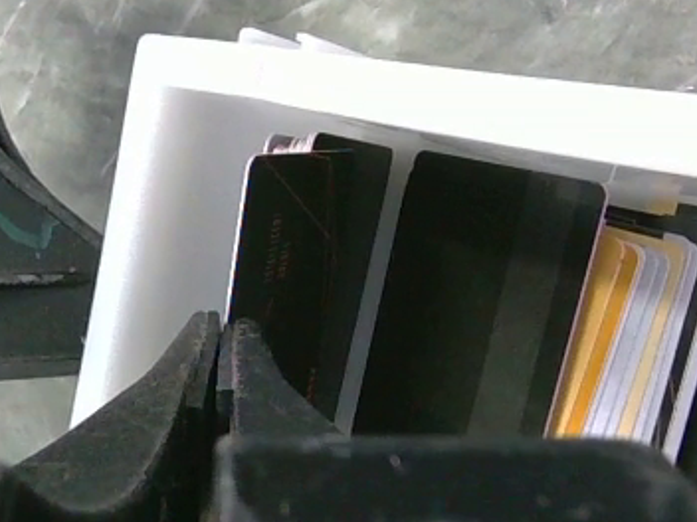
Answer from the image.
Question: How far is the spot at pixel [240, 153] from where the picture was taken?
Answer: 0.168 metres

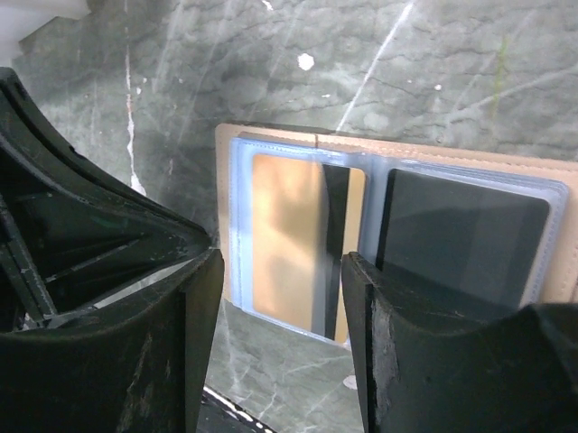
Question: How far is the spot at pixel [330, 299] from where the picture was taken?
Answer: 0.169 metres

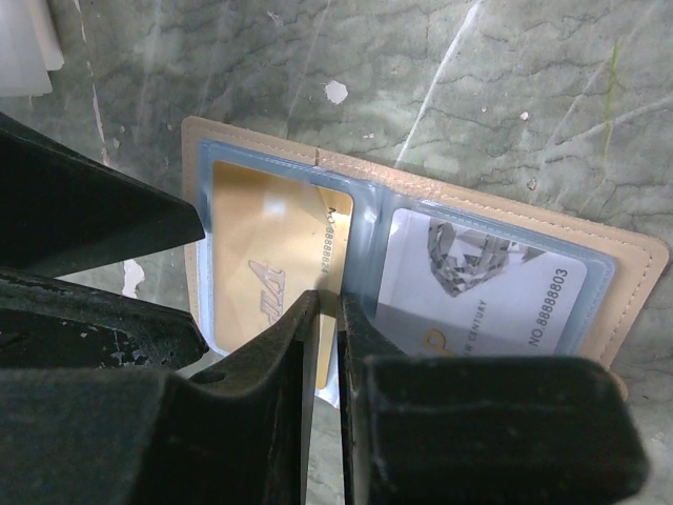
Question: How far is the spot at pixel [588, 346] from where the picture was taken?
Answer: 0.114 metres

